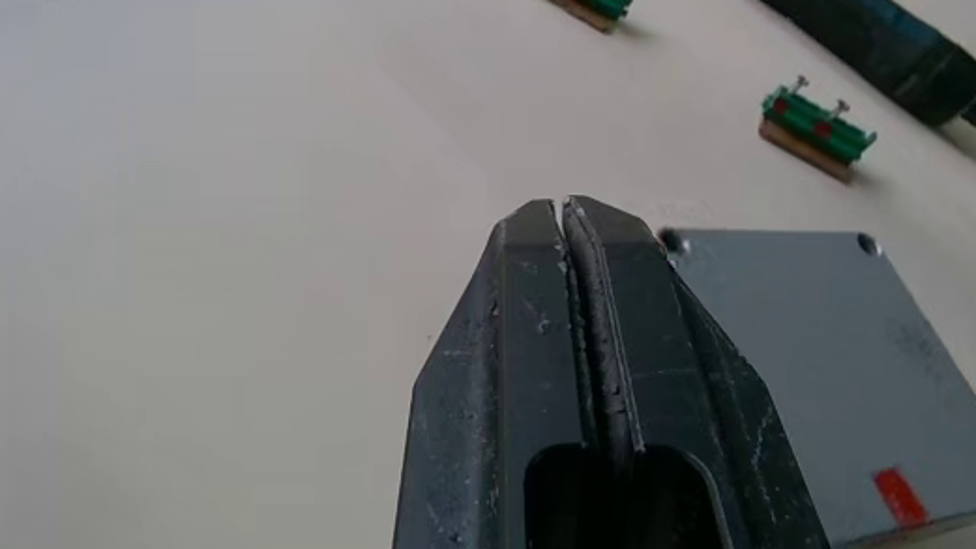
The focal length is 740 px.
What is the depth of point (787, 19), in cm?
41.9
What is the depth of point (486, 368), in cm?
6.5
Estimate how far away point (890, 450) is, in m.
0.164
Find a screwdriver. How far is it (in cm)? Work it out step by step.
Position in the image: (843, 21)
Opposite edges: (869, 81), (917, 17)
Apparent span = sqrt((917 - 869)^2 + (81 - 17)^2) = 80 px
Physical span: about 4.0 cm
Depth = focal length * physical span / apparent span = 740 * 4.0 / 80 = 37.0 cm
